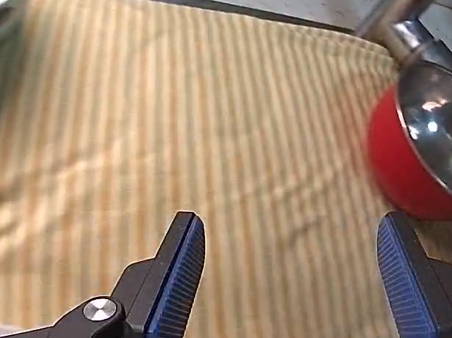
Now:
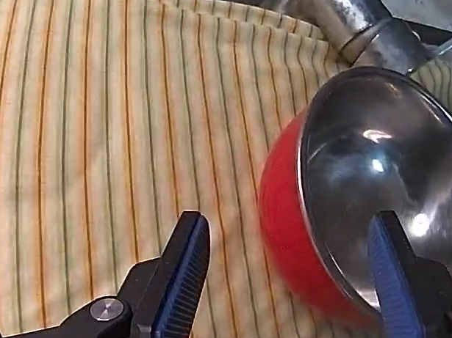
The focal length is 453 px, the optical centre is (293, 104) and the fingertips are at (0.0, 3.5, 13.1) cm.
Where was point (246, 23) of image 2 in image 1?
[342, 44]
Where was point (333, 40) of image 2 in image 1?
[396, 56]
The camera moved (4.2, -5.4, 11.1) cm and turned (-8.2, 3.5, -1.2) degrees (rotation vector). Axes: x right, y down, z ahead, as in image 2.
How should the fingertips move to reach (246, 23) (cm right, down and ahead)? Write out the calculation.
Same point in image 1: (342, 44)
Lens distortion: small
With the camera's turn undone = (342, 44) rotated by (8.2, -3.5, 1.2) degrees = (317, -22)
Disparity in x = 317 − 246 = 71 px
Pixels from centre = 317 − 293 = 24 px
Depth = (focal length × move right − pixels from centre × move ahead) / disparity = (453 × 4.2 − 24 × 11.1) / 71 = (1902.6 − 266.4) / 71 = 1636.2 / 71 = 23.0 cm
Right of the camera = (x − centre x) × depth / focal length = (246 − 293) × 23.0 / 453 = -2.4 cm
Down from the camera = (y − centre y) × depth / focal length = (23 − 104) × 23.0 / 453 = -4.1 cm
Offset = (right, down, depth) − fingertips = (-2.4, -4.1, 23.0) − (0.0, 3.5, 13.1) = (-2.4, -7.6, 9.9) cm
If I closed now, would that point be between the fingertips? no
